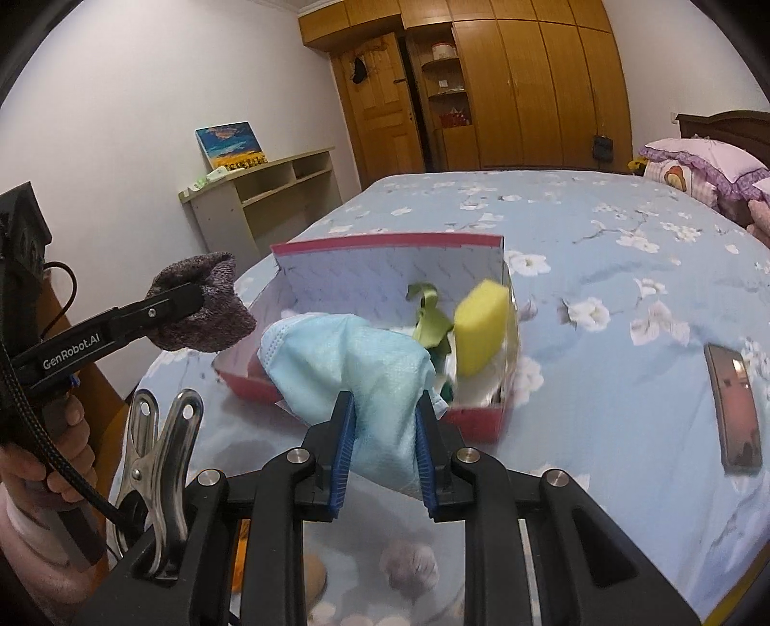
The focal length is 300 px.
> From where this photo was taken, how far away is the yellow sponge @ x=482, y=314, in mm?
approx. 215 mm
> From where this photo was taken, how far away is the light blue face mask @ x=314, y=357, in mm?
approx. 138 mm
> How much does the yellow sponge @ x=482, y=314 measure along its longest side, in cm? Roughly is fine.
approx. 8 cm
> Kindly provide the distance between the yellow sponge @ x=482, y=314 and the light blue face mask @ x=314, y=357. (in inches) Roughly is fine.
approx. 5 in
